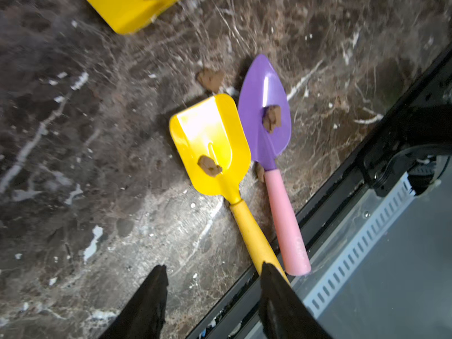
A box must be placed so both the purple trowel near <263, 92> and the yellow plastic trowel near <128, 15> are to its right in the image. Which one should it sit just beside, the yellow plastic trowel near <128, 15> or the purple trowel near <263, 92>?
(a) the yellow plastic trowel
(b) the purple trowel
(a)
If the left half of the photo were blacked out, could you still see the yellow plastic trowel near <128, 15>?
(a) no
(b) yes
(a)
